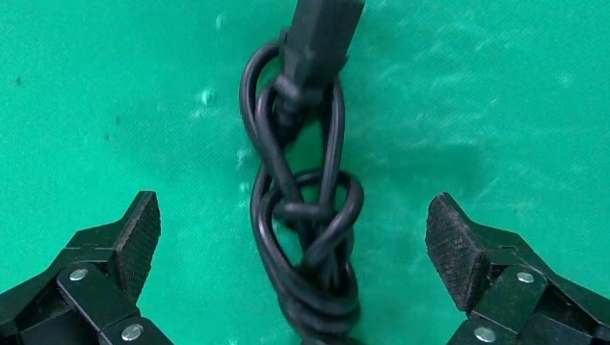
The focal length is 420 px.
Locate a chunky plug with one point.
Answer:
(324, 15)

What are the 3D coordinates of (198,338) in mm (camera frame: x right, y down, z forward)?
(-55, 86, 209)

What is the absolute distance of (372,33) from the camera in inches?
6.89

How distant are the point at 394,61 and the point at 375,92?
0.014 meters

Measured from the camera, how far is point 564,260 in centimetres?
19.3

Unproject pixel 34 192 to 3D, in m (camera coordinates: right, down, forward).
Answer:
(-0.134, 0.010, 0.195)

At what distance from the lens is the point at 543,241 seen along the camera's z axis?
19.1 centimetres

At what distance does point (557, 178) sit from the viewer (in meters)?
0.185

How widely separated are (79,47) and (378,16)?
0.426 ft

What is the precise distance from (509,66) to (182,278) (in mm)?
173

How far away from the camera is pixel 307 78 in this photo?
14.9 centimetres

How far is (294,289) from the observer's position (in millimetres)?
161

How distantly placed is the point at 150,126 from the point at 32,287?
10.0 centimetres

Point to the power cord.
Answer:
(306, 227)

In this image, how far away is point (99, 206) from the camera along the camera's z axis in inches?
7.70

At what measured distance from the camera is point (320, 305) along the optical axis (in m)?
0.161
